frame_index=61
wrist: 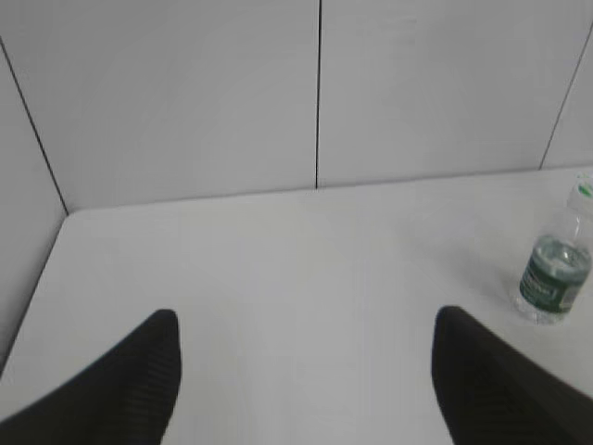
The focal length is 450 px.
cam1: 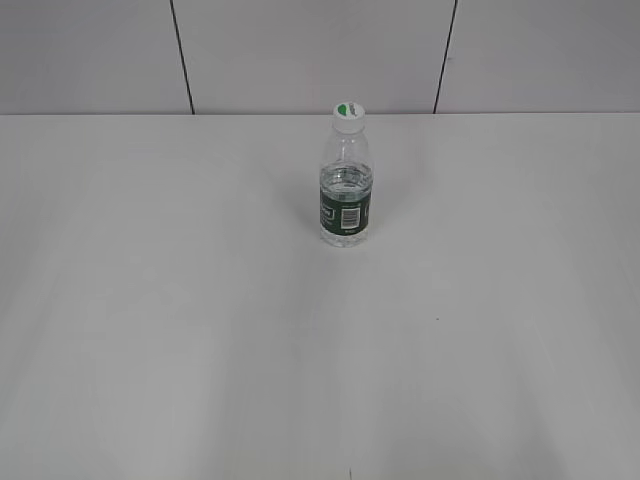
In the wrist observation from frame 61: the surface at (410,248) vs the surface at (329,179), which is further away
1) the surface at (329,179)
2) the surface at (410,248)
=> 1)
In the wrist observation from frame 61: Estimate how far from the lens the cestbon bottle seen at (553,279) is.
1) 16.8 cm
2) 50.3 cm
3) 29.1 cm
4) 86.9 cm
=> 2)
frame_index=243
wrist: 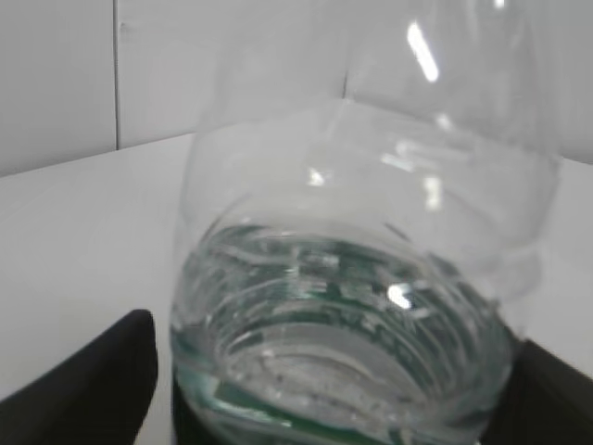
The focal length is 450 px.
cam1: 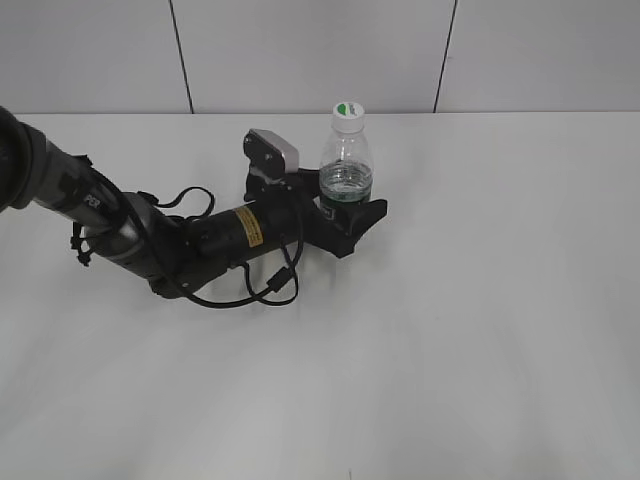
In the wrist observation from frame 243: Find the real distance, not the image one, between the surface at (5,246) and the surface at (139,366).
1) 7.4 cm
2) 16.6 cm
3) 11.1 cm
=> 2)
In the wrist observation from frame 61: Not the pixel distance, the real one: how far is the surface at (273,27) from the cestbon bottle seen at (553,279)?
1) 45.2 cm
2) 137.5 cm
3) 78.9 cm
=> 1)
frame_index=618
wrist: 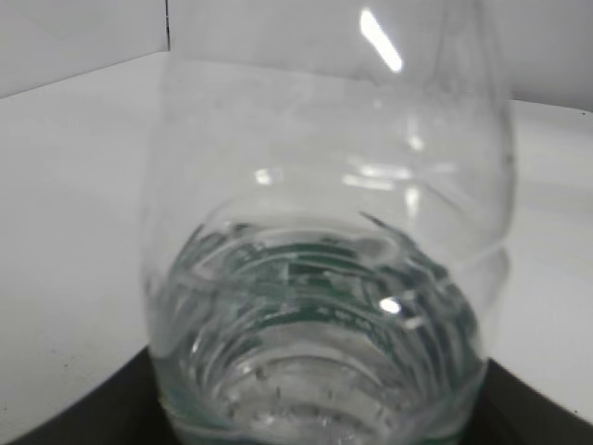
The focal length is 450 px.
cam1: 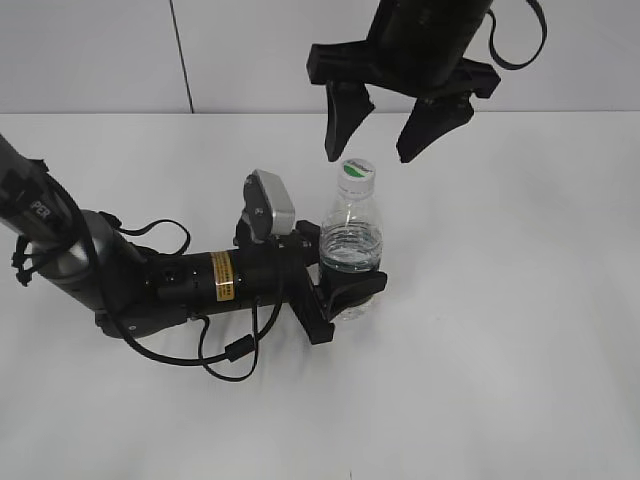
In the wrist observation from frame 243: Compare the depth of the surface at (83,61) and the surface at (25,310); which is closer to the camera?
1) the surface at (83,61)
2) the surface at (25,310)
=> 2)
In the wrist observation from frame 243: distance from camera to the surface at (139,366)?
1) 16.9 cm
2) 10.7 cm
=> 2)
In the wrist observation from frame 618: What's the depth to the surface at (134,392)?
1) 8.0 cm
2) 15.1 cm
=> 1)
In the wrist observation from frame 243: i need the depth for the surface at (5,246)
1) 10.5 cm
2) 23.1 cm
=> 2)
